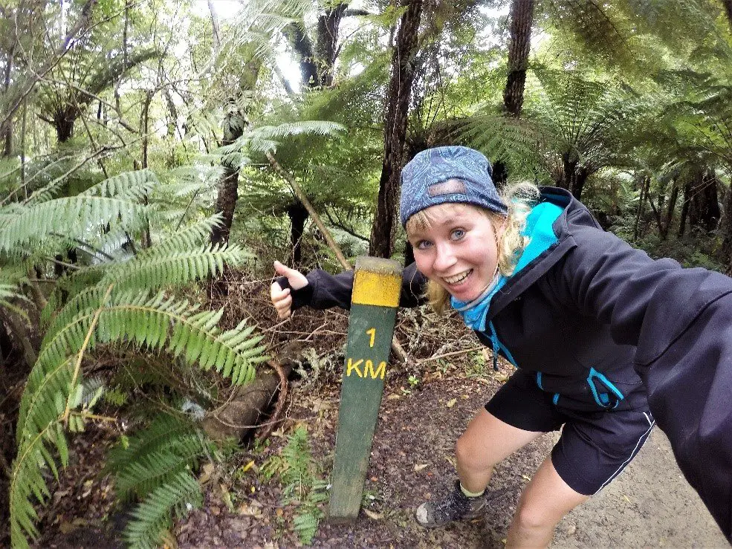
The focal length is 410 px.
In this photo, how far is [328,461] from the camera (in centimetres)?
255

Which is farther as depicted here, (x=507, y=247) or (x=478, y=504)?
(x=478, y=504)

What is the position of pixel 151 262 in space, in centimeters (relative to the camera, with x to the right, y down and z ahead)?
(-93, -5, 181)

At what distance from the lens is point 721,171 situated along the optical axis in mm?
7719

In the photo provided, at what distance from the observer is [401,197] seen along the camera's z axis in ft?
5.00

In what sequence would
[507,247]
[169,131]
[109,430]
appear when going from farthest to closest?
[169,131]
[109,430]
[507,247]

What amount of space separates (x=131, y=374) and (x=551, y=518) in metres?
2.12

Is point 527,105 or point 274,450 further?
point 527,105

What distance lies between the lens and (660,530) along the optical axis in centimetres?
235

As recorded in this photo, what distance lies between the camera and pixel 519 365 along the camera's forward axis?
1.70 meters

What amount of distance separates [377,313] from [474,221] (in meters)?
0.63

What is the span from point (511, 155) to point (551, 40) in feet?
8.66

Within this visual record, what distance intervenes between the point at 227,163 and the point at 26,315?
1.82 m

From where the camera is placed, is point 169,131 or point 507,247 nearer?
point 507,247

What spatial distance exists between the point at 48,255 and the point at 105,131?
6.09 ft

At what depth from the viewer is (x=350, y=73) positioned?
12.6 feet

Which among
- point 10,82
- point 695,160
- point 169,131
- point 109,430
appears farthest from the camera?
point 695,160

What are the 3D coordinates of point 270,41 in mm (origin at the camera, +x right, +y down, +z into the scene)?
(-692, -1678, 2994)

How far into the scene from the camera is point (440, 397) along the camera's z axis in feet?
10.3

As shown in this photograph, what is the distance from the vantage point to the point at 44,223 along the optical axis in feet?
5.42

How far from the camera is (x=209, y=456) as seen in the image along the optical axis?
7.75 feet

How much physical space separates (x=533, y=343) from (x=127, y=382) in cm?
221

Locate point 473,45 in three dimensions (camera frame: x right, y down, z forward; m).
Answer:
(0.99, -2.10, 3.80)
